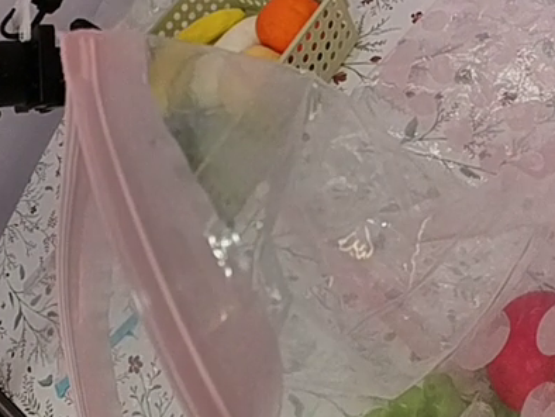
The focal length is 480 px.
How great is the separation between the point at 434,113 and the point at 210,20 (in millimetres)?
269

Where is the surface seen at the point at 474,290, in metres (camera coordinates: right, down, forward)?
(0.150, 0.063, 0.342)

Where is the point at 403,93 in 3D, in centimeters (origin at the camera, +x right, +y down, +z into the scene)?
(11.9, -10.7, 43.3)

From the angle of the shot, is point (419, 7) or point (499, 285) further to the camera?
point (419, 7)

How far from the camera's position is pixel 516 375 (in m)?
0.270

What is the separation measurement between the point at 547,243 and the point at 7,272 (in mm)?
643

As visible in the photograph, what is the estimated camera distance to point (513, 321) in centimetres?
29.6

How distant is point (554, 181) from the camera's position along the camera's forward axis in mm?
339

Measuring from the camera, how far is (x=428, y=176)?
392 millimetres

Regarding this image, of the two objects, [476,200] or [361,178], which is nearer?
[476,200]

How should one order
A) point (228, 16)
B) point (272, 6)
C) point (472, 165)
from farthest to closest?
point (228, 16), point (272, 6), point (472, 165)

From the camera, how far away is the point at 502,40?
0.408 meters

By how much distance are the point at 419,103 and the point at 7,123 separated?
59.8 centimetres

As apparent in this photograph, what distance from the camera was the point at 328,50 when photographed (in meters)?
0.448

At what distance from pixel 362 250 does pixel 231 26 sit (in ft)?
0.958

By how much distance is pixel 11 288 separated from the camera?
0.575m

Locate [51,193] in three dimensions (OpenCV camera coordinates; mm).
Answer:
(-312, -19, 614)

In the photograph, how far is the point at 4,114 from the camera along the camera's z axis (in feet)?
2.137

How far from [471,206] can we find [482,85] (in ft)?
0.383

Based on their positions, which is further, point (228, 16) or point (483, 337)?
point (228, 16)

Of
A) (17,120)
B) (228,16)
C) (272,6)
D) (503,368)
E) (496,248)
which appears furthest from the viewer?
(17,120)

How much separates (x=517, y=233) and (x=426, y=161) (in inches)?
3.93

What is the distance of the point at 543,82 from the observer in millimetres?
374
